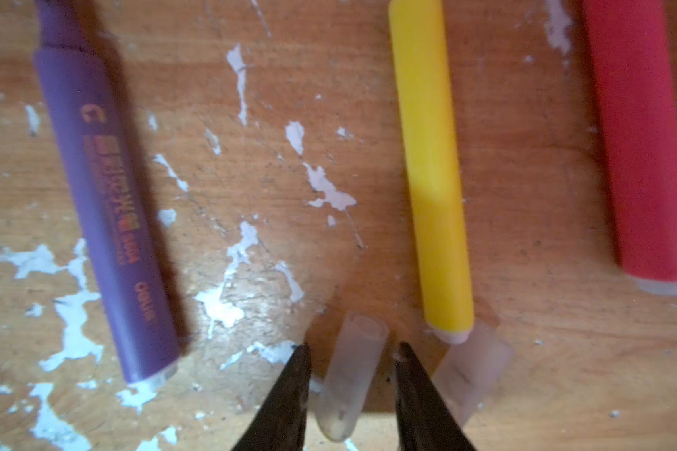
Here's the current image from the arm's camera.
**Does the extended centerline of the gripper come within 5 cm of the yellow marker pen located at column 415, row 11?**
nope

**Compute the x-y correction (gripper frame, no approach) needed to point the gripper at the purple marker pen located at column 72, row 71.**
left: 7.7 cm; up: 8.5 cm

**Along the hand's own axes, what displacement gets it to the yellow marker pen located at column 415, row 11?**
right: 1.8 cm; up: 9.9 cm; forward: 2.5 cm

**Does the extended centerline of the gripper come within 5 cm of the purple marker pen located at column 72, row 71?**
nope

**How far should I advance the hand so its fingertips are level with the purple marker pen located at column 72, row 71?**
2.2 cm

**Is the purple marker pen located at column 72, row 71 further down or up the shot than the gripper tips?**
up

